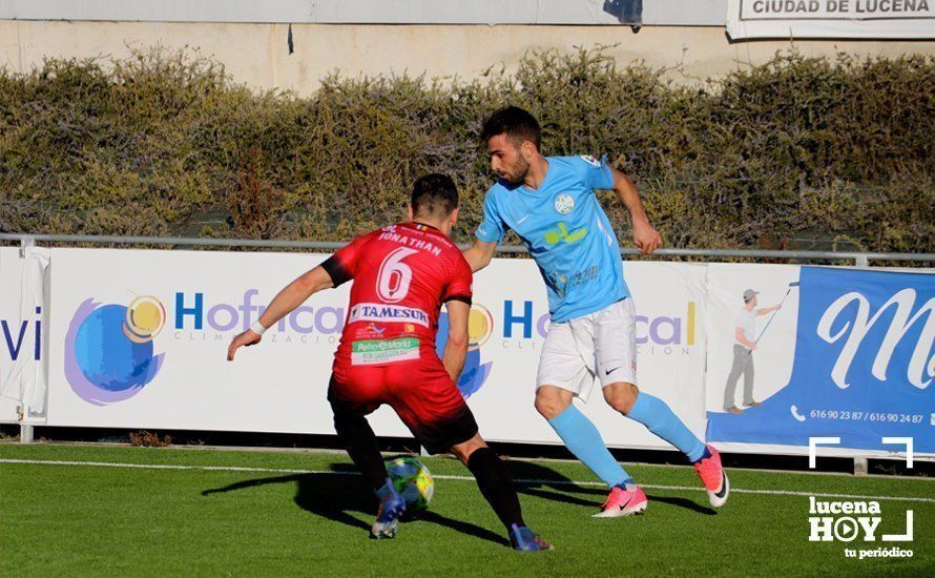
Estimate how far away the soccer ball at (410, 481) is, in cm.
1451.6
